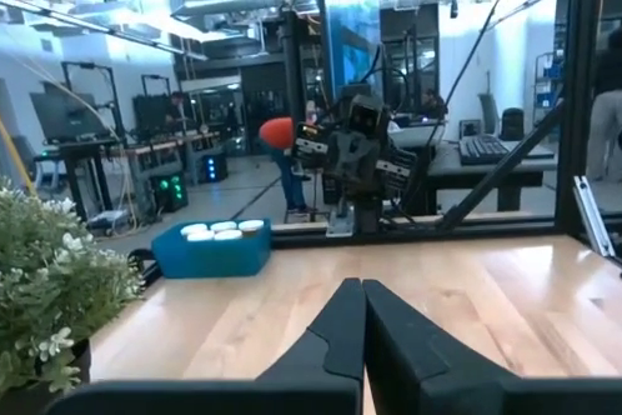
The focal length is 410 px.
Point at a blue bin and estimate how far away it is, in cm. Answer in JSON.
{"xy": [214, 258], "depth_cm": 65.9}
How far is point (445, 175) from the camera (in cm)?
110.1
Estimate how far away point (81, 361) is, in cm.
32.4
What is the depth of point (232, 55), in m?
4.352
